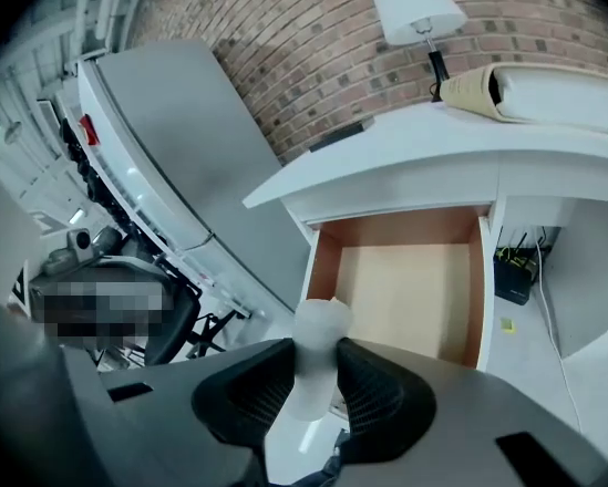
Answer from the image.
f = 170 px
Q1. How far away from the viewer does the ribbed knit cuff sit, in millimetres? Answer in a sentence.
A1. I can't see the ribbed knit cuff here.

Q2. Pixel (393, 152) — depth, in millimetres? Answer in a sentence.
A2. Looking through the camera, pixel (393, 152) is about 115mm away.

Q3. Tell me the distance between the open drawer near (412, 276) and pixel (275, 265). Measure in millimetres. Answer in a sentence.
A3. Pixel (275, 265) lies at a distance from the open drawer near (412, 276) of about 589mm.

